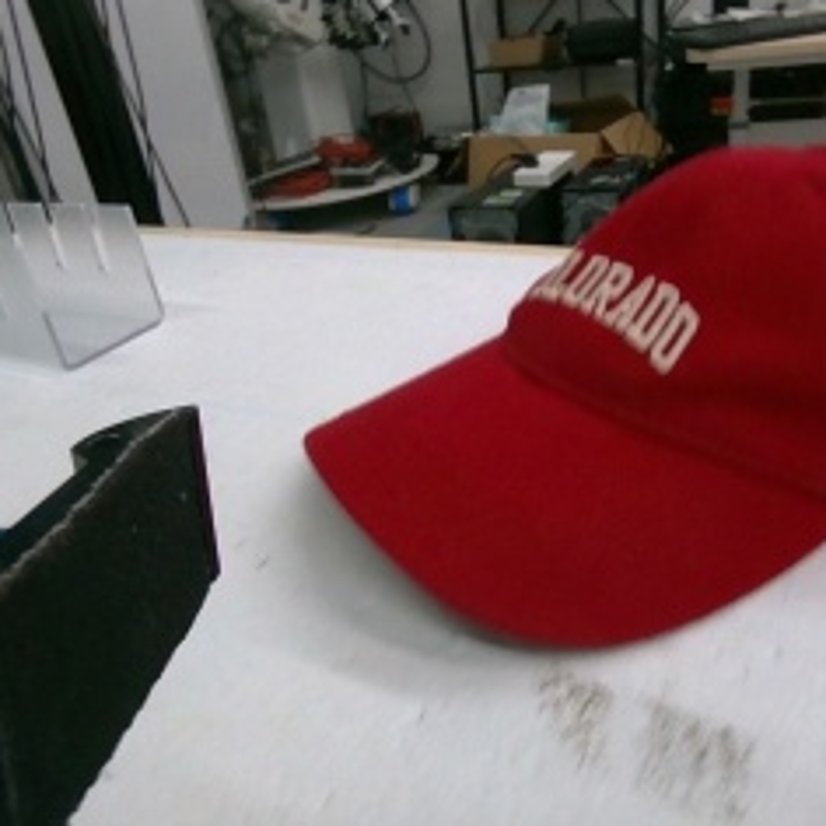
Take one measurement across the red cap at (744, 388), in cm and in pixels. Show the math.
True span ≈ 12.4 cm
Edges: (665, 177), (805, 551)
Span in pixels = √((805 - 665)² + (551 - 177)²) = 399 px
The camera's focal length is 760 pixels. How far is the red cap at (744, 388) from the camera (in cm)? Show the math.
Distance from the camera = focal length · true span / span in pixels = 760 · 12.4 / 399 = 23.6 cm
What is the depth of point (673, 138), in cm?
254.5
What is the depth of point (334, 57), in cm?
333.9
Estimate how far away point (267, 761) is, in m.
0.177
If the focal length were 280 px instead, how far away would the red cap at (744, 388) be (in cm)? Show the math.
Distance from the camera = focal length · true span / span in pixels = 280 · 12.4 / 399 = 8.7 cm
